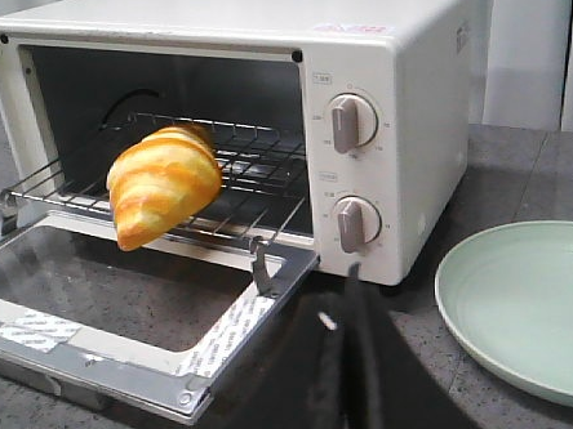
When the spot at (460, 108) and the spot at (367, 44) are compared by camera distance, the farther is the spot at (460, 108).
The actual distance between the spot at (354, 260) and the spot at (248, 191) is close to 185 millimetres.
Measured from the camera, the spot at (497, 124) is 770 millimetres away.
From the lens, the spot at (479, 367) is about 413 millimetres away.
